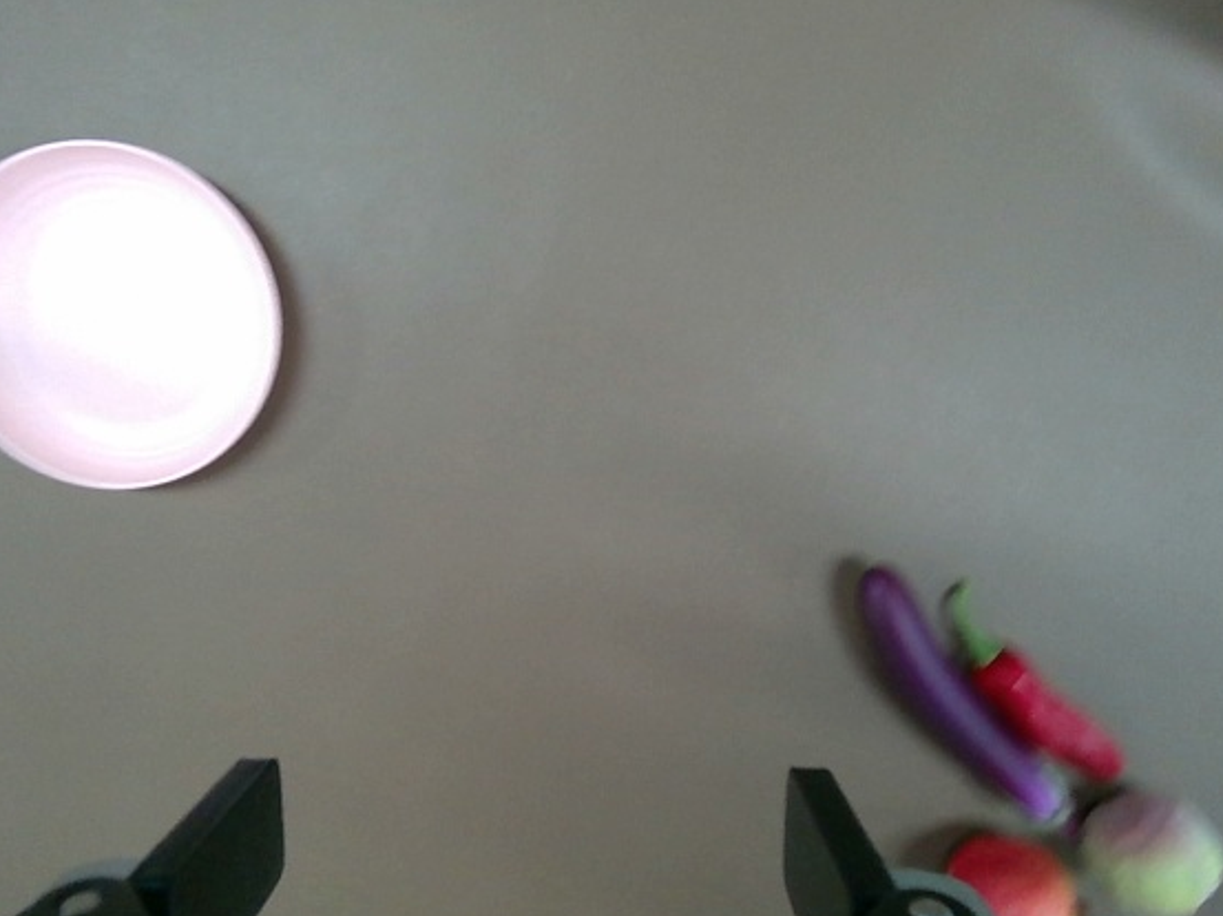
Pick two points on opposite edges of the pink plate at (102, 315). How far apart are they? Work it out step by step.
Real size ~ 19.7 cm
Edges: (101, 142), (101, 487)
Size in pixels = 487 - 142 = 345 px
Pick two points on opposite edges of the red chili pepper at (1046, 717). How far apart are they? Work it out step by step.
Real size ~ 15.2 cm
Edges: (949, 616), (1105, 779)
Size in pixels = sqrt((1105 - 949)**2 + (779 - 616)**2) = 226 px
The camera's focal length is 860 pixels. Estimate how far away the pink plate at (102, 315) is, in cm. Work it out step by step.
Depth = focal length * real size / size in pixels = 860 * 19.7 / 345 = 49.1 cm
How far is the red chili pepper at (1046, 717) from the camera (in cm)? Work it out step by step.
Depth = focal length * real size / size in pixels = 860 * 15.2 / 226 = 57.8 cm
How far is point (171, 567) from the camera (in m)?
0.54
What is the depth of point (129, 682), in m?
0.55
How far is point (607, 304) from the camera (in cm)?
52.6
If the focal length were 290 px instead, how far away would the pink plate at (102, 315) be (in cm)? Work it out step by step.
Depth = focal length * real size / size in pixels = 290 * 19.7 / 345 = 16.6 cm
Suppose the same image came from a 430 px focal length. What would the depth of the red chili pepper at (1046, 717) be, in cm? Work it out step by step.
Depth = focal length * real size / size in pixels = 430 * 15.2 / 226 = 28.9 cm
